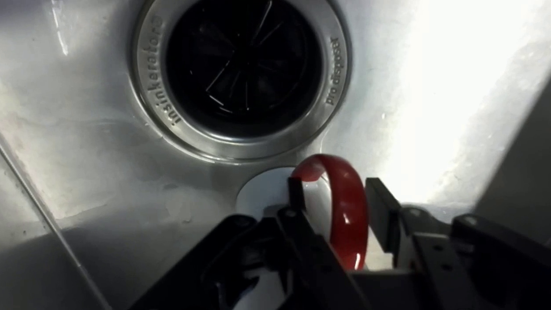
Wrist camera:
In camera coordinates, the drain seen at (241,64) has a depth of 7.7 inches.
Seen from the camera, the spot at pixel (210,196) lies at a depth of 9.1 inches.
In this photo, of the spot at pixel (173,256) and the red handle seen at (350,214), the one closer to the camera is the red handle seen at (350,214).
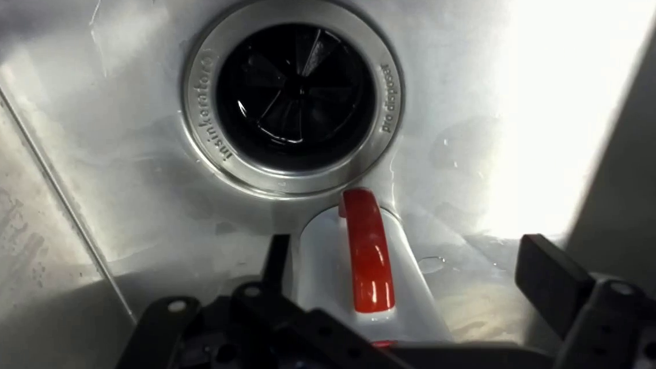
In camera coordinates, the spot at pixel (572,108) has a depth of 9.3 inches.
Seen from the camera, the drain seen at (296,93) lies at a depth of 9.7 inches.
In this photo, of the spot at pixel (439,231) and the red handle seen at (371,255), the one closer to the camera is the red handle seen at (371,255).
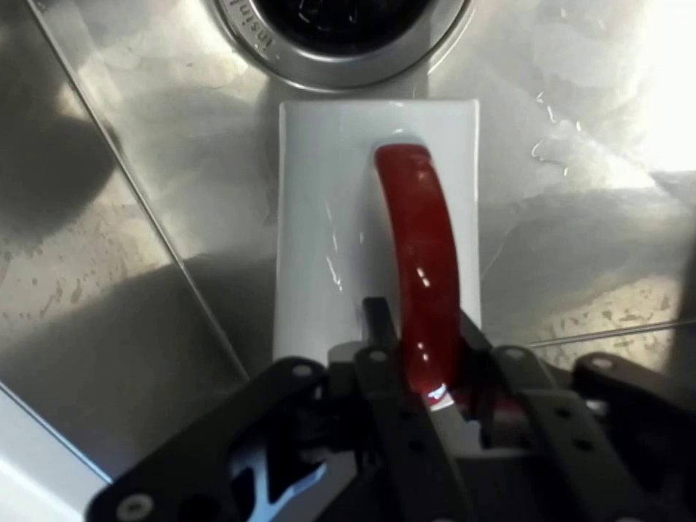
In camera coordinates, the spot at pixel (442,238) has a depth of 5.6 inches.
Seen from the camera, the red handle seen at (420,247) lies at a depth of 5.6 inches.
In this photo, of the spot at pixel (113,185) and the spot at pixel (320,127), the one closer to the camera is the spot at pixel (320,127).
